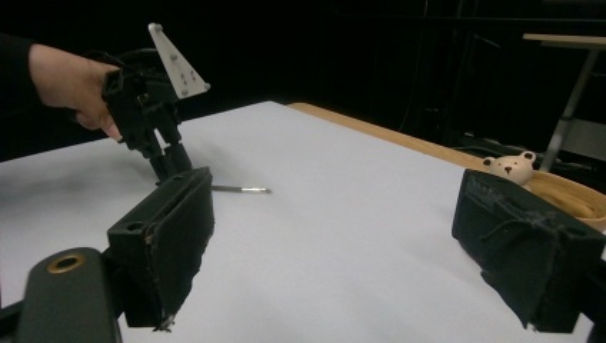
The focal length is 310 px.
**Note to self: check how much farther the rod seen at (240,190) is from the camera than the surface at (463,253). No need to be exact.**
4 inches

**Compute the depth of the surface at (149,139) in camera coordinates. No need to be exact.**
13 inches

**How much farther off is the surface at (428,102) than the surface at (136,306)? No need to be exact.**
64 inches

